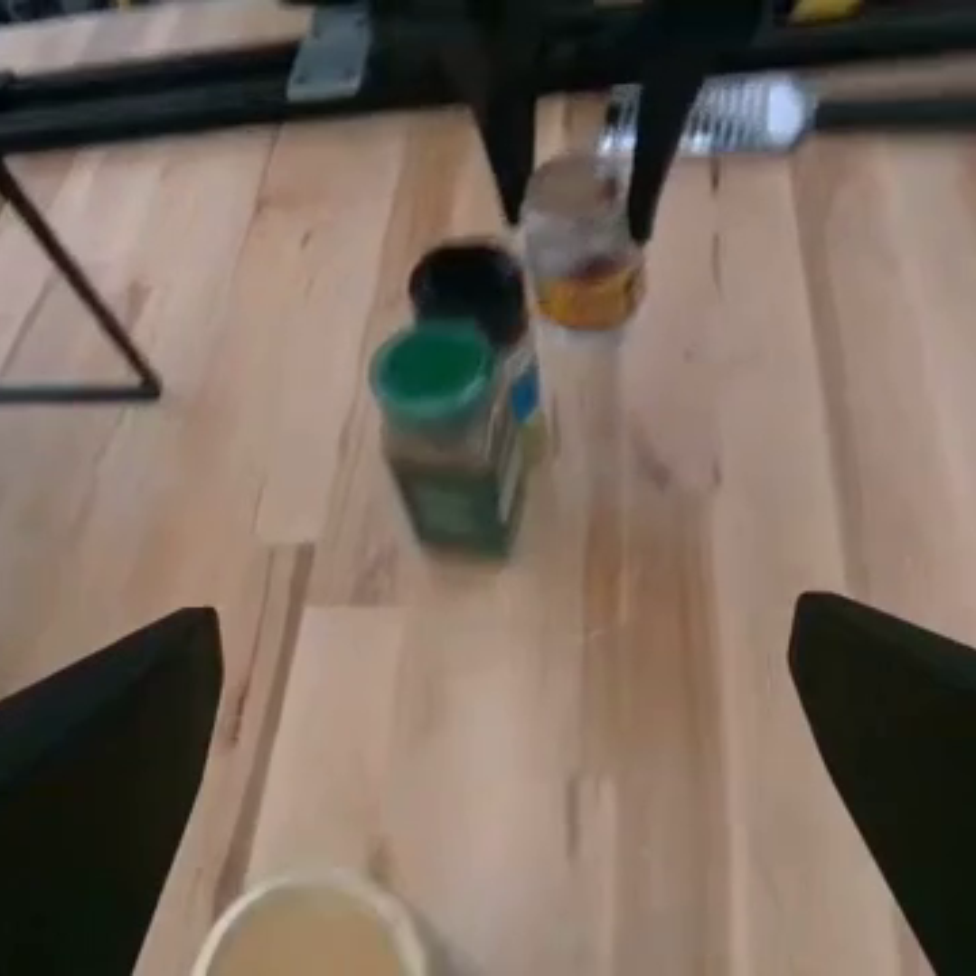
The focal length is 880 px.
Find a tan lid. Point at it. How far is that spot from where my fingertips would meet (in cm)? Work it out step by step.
Where the fingertips would meet: pixel (508, 649), depth ≈ 11.0 cm
Tan lid: pixel (321, 928), depth ≈ 21.1 cm
Forward = object depth - fingertip depth = 21.1 - 11.0 = 10.1 cm
Right of the fingertips ≈ -3.6 cm
Down from the fingertips ≈ 8.5 cm
Straight-line distance = √(forward² + right² + down²) = √(10.1² + (-3.6)² + 8.5²) = 13.7 cm
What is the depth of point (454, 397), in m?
0.293
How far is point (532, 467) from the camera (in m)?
0.400
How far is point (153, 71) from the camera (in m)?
0.630
